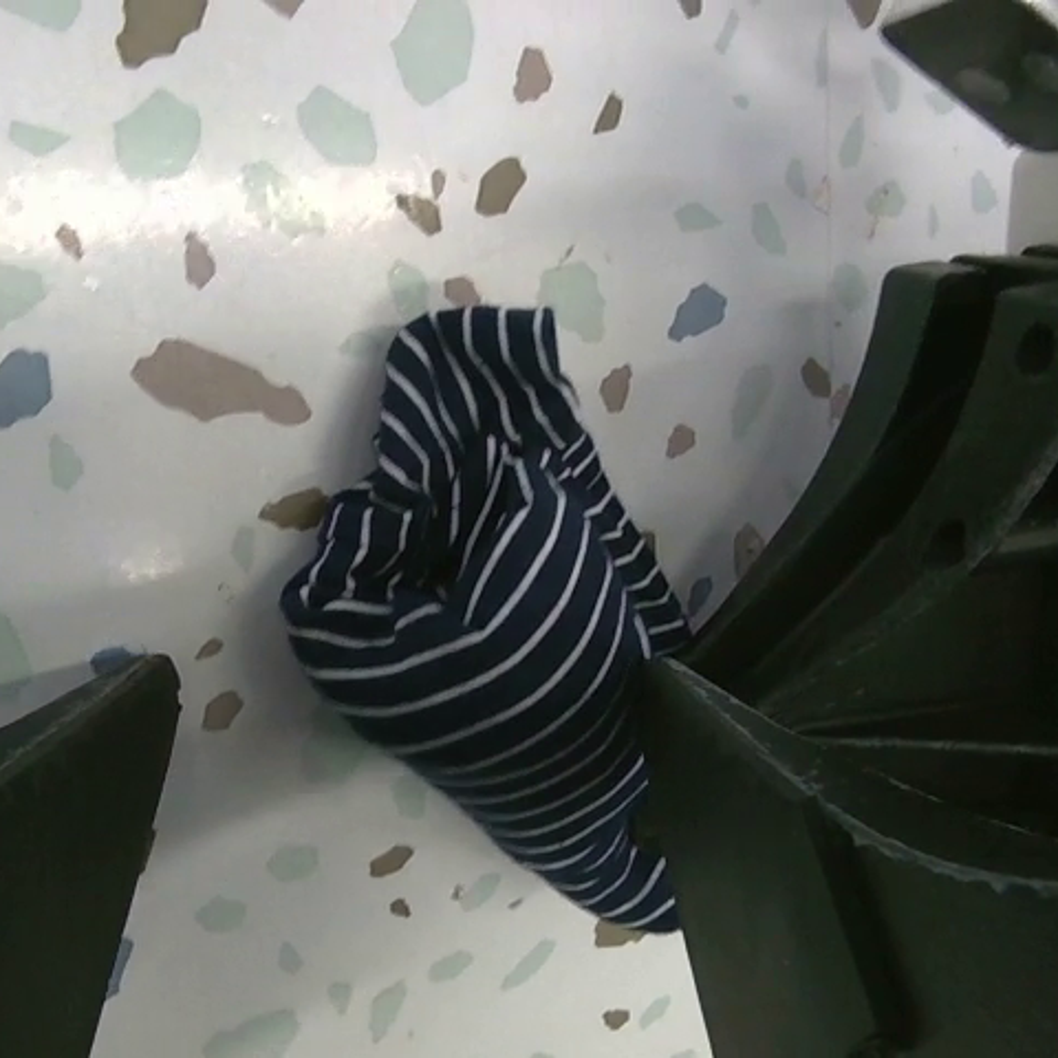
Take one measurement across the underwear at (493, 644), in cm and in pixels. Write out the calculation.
Real size ≈ 12.0 cm
Opposite edges: (382, 390), (617, 925)
Apparent size = sqrt((617 - 382)^2 + (925 - 390)^2) = 584 px
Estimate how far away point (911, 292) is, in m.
0.166
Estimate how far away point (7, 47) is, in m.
0.125
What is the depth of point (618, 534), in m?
0.180
